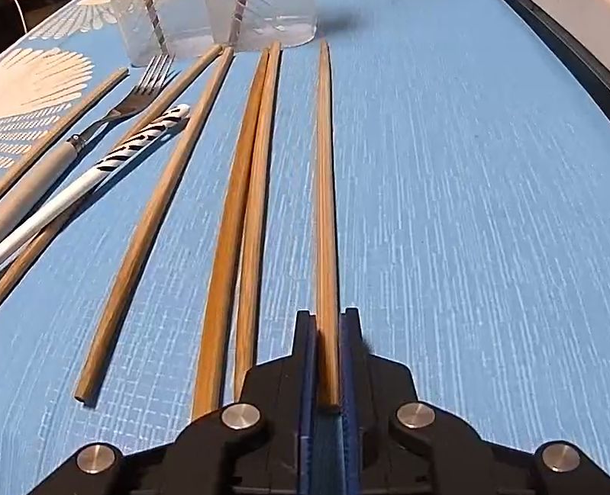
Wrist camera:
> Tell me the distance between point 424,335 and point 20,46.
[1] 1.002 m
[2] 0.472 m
[2]
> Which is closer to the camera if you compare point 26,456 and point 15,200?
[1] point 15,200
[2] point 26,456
[2]
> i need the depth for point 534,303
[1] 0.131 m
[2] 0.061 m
[1]
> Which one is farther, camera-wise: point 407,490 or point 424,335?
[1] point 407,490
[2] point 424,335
[2]
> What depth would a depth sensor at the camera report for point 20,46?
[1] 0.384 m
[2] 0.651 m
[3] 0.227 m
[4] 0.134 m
[1]
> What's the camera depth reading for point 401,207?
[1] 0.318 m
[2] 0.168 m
[2]
